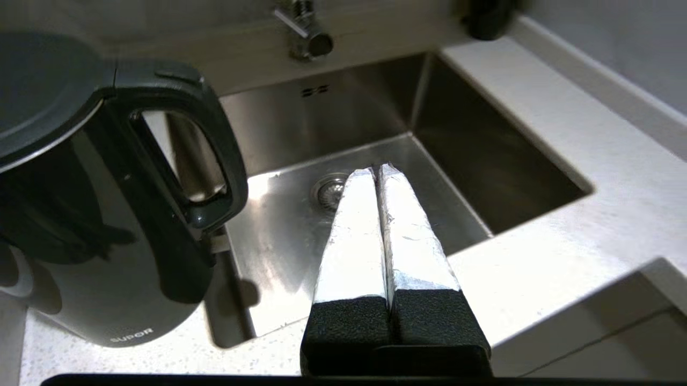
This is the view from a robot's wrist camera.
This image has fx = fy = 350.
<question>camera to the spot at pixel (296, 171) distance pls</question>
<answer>74.7 cm</answer>
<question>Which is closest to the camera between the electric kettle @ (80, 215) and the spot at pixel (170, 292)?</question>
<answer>The electric kettle @ (80, 215)</answer>
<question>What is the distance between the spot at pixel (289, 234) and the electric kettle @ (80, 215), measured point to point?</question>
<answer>46.5 cm</answer>
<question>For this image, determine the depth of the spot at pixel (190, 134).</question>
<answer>58.2 cm</answer>
